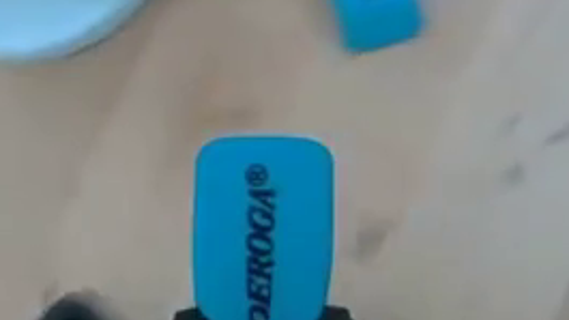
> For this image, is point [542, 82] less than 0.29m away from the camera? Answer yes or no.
yes
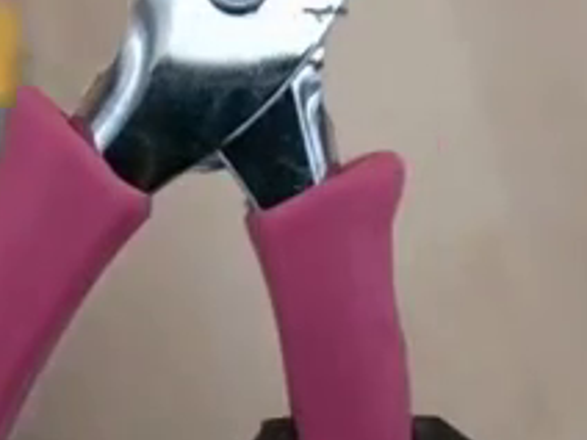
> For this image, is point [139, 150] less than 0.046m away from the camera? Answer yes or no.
no
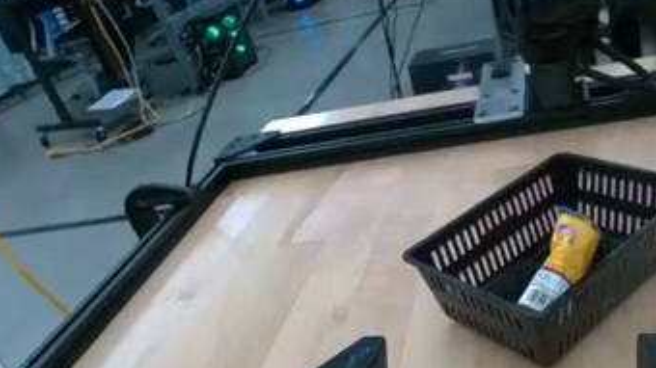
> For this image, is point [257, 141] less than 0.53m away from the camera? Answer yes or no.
no
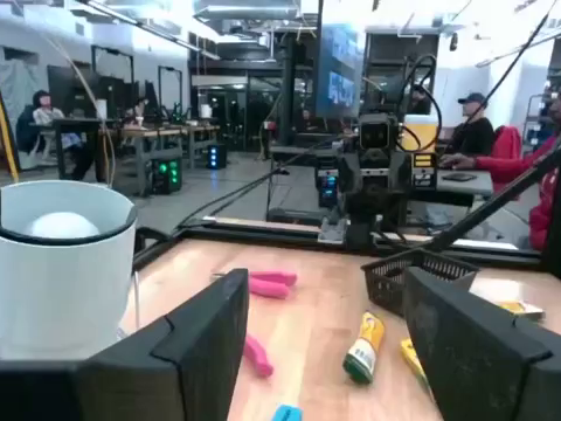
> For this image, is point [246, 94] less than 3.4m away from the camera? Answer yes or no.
no
